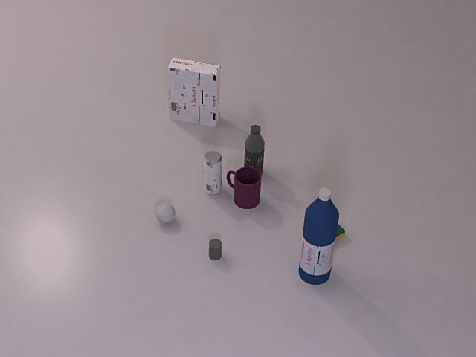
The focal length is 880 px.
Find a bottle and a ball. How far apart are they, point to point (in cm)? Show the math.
Bottle: pixel (318, 239), depth ≈ 227.1 cm
Ball: pixel (165, 213), depth ≈ 250.9 cm
Offset in the image plane ≈ 41.9 cm
Depth offset = 250.9 - 227.1 = 23.8 cm
Total distance = √(offset in the image plane² + depth offset²) = √(41.9² + 23.8²) = 48.2 cm
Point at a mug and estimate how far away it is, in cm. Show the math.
Position in the image: (246, 187)
Opposite edges: (244, 167), (244, 208)
Apparent size = 208 - 167 = 41 px
True size ≈ 12.0 cm
Distance from the camera = focal length · true size / apparent size = 880 · 12.0 / 41 = 257.6 cm
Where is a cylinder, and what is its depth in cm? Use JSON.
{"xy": [215, 249], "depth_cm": 241.8}
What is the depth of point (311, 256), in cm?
232.1
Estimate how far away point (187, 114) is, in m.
2.85
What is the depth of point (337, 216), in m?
2.25
